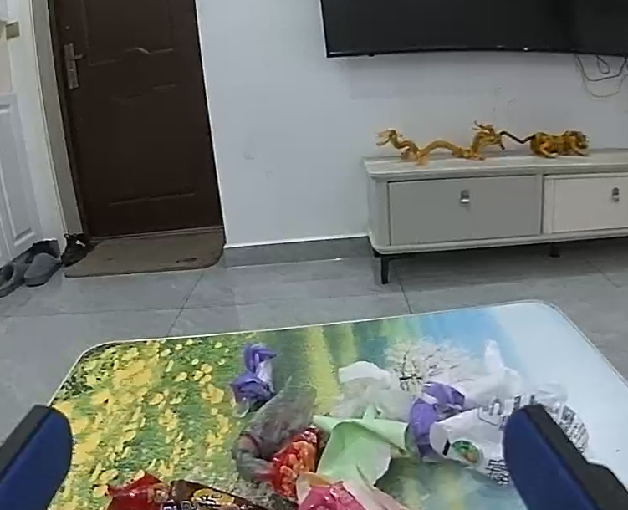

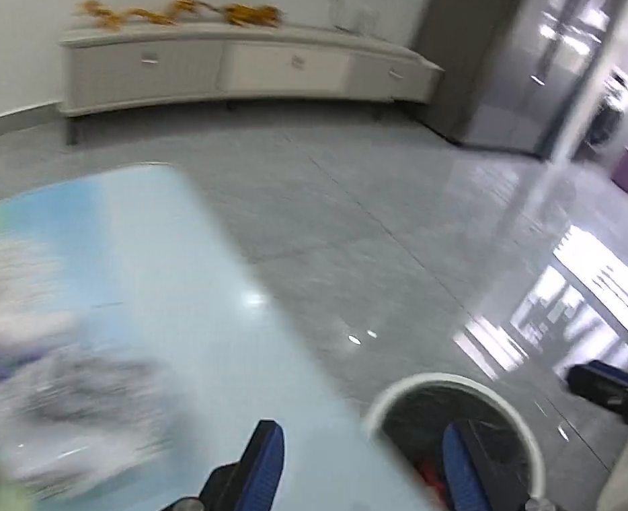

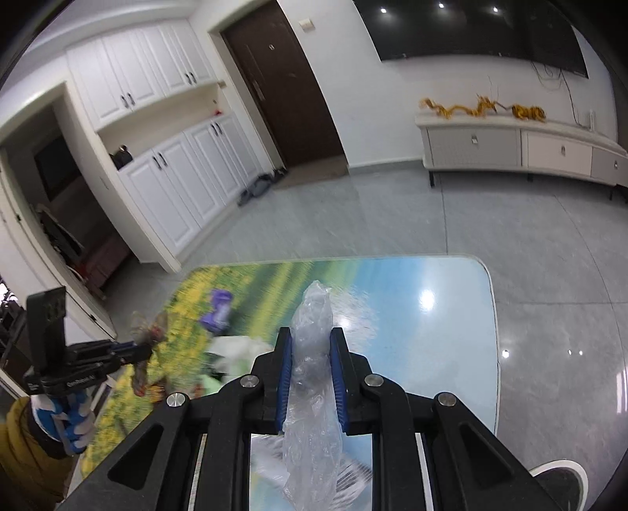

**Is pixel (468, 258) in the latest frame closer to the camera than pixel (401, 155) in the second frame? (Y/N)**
Y

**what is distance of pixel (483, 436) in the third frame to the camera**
5 centimeters

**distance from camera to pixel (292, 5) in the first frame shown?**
182 centimeters

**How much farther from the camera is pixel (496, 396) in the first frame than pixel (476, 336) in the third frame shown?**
20 centimeters

